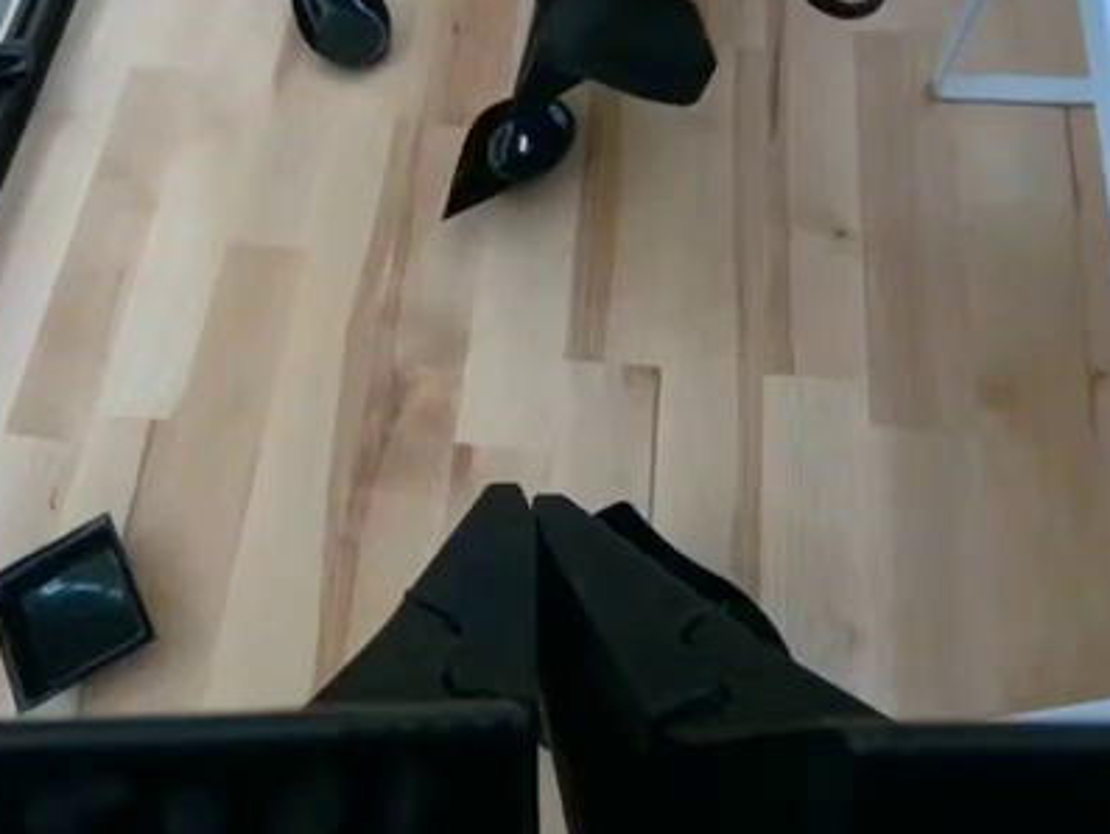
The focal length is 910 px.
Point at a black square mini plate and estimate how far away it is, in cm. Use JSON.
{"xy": [62, 600], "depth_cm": 38.5}
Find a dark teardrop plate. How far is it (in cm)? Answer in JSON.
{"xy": [342, 9], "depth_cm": 49.3}
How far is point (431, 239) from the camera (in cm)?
44.5
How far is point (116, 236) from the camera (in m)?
0.471
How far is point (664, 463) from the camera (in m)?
0.386
